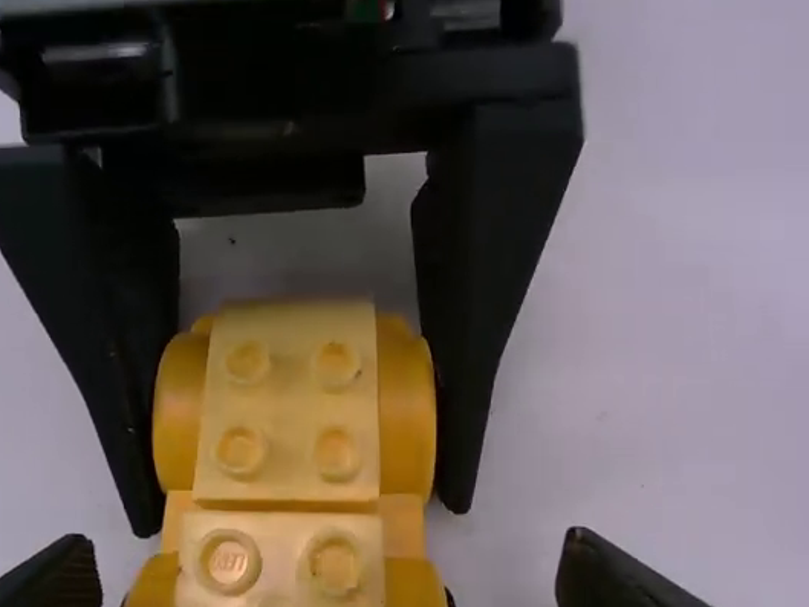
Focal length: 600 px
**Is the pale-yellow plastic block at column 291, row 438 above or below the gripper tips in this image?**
In the image, the pale-yellow plastic block at column 291, row 438 is above the gripper tips.

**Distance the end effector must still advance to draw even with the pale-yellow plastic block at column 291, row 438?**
1.6 cm along the approach axis.

